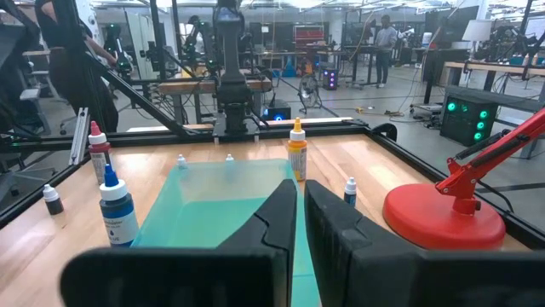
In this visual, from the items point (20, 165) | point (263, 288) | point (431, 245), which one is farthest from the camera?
point (20, 165)

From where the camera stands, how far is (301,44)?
4.122m

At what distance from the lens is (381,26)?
4.221 metres

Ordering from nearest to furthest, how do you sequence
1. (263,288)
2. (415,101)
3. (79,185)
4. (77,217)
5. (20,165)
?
(263,288)
(77,217)
(79,185)
(20,165)
(415,101)

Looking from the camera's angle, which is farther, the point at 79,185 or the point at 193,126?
the point at 193,126

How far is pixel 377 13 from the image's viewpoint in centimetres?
413.6

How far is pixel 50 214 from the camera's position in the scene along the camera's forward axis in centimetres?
43.6

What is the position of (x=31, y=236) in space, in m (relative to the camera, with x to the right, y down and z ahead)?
(-0.339, 0.116, 0.384)

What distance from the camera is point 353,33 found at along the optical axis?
422.5 centimetres

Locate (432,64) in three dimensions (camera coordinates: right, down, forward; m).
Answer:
(2.252, -1.267, 3.864)

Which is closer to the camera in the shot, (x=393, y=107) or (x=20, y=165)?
(x=20, y=165)

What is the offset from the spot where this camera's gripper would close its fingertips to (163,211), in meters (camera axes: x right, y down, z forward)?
(-0.153, 0.056, 0.252)

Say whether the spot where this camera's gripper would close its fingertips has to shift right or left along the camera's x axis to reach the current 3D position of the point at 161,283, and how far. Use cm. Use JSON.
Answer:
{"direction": "left", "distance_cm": 2.5}

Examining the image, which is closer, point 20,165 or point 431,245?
point 431,245

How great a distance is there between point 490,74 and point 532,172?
1.536m

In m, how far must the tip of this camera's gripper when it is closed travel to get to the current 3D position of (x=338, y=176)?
0.454

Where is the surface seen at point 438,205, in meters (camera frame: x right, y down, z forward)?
(0.238, 0.073, 0.394)

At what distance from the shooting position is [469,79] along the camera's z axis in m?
3.918

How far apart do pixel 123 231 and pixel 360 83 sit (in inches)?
192.65

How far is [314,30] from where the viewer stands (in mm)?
4117

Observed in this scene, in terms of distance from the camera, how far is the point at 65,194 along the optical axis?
495 mm

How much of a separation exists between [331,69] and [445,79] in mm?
1737

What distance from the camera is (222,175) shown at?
0.461 metres

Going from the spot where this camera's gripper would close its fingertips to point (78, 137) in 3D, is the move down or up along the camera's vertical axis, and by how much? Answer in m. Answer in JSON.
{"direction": "up", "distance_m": 0.058}

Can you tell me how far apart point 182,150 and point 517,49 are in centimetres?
356.5

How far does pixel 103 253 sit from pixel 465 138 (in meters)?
4.070

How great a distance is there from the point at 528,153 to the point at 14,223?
14.065 ft
